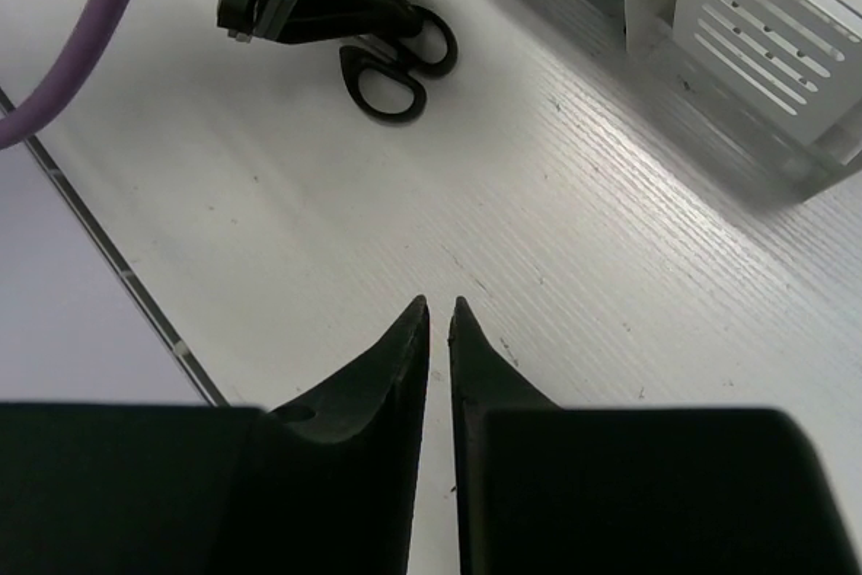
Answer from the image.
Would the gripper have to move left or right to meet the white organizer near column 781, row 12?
right
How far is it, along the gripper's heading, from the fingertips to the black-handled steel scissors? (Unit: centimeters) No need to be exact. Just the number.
20
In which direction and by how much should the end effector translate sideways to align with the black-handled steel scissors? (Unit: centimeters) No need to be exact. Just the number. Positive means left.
4
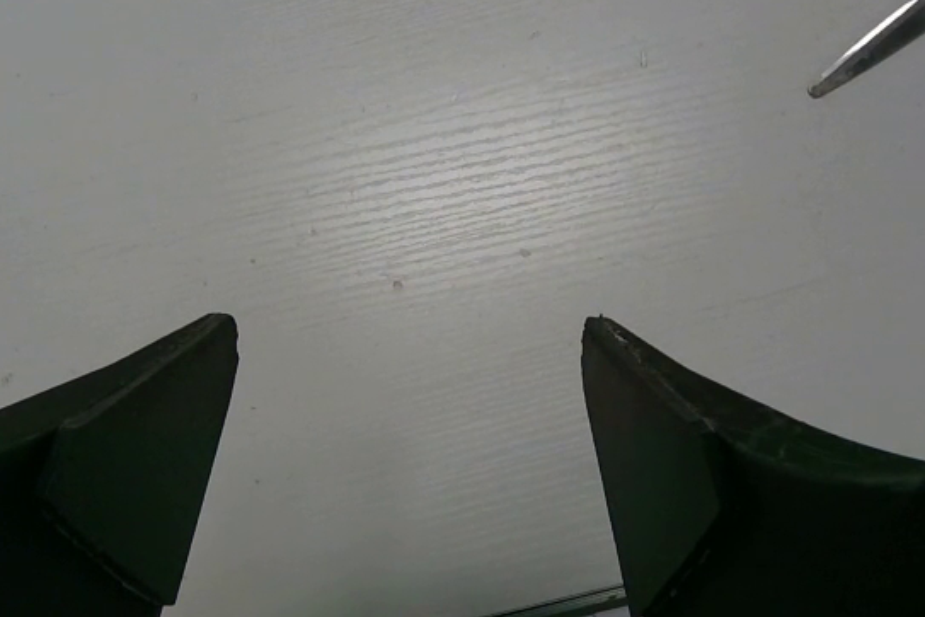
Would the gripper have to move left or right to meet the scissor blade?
right
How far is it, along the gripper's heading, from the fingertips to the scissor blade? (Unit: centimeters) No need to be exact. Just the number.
16
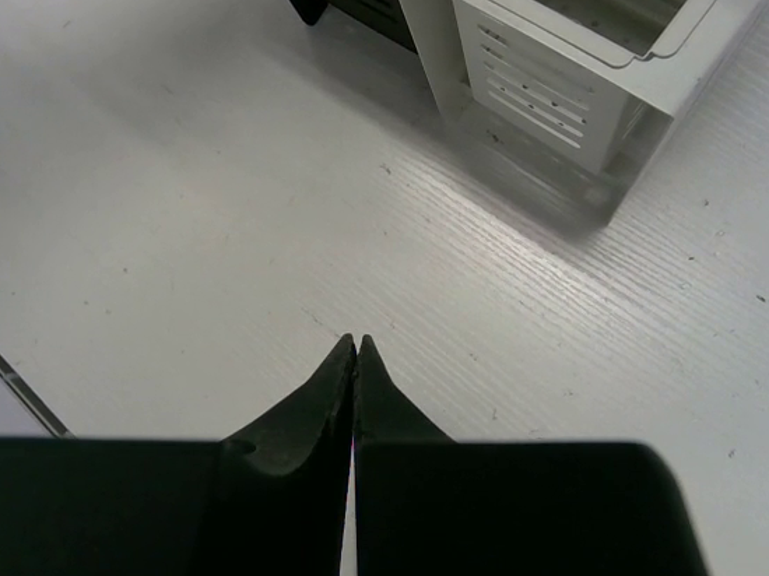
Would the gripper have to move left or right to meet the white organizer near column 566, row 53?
right
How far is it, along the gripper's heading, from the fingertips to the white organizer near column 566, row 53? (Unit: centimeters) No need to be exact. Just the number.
8
